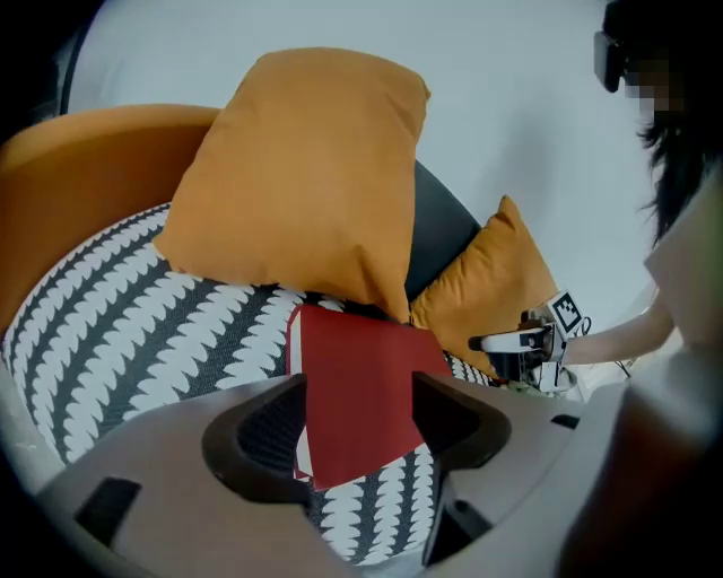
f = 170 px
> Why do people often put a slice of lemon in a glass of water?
It gives the water a fresh, slightly sour taste.
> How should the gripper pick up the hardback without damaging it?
Grip both covers firmly, keeping it closed.
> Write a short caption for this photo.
A gripper reaching towards a cosy reading spot
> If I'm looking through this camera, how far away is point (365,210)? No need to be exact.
approximately 16cm
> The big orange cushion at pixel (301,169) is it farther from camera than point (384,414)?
no
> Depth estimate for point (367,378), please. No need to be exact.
approximately 18cm
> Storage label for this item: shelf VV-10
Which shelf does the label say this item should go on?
The label says it should go on shelf VV-10.
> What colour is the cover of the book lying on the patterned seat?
The book's cover is dark red.
